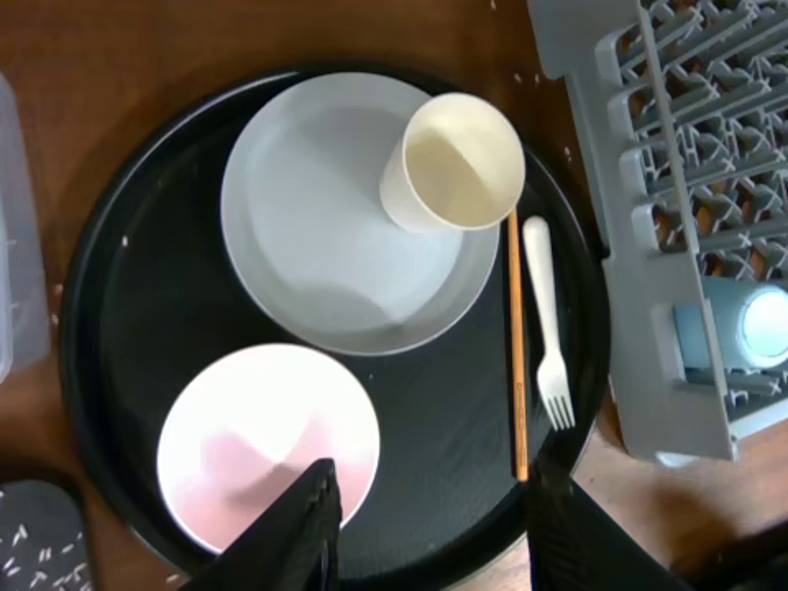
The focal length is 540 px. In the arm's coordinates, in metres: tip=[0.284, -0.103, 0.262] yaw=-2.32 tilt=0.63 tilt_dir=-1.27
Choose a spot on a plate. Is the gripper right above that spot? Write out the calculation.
Plate: at (365, 286)
Where the gripper would land: (299, 379)
Gap right in the image ≈ 0.044 m
Gap up in the image ≈ 0.061 m
Image right, in the arm's axes = (cos(yaw), sin(yaw)) = (cos(-2.32), sin(-2.32)) = (-0.681, -0.732)
Image up, in the arm's axes = (-sin(yaw), cos(yaw)) = (0.732, -0.681)
Move = gap right × image right + gap up × image up = 0.044 × (-0.681, -0.732) + 0.061 × (0.732, -0.681) = (0.015, -0.074) m
New position = tip + move = (0.284, -0.103) + (0.015, -0.074) = (0.299, -0.177) m
Length of the move = √(0.015² + (-0.074)²) = 0.076 m
Lined up (within 0.02 m)? 0.076 ≥ 0.02, so no
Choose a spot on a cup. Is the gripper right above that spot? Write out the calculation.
Cup: at (453, 179)
Where the gripper would land: (299, 379)
Gap right in the image ≈ 0.093 m
Gap up in the image ≈ 0.130 m
Image right, in the arm's axes = (cos(yaw), sin(yaw)) = (cos(-2.32), sin(-2.32)) = (-0.681, -0.732)
Image up, in the arm's axes = (-sin(yaw), cos(yaw)) = (0.732, -0.681)
Move = gap right × image right + gap up × image up = 0.093 × (-0.681, -0.732) + 0.130 × (0.732, -0.681) = (0.032, -0.157) m
New position = tip + move = (0.284, -0.103) + (0.032, -0.157) = (0.316, -0.260) m
Length of the move = √(0.032² + (-0.157)²) = 0.160 m
Lined up (within 0.02 m)? 0.160 ≥ 0.02, so no
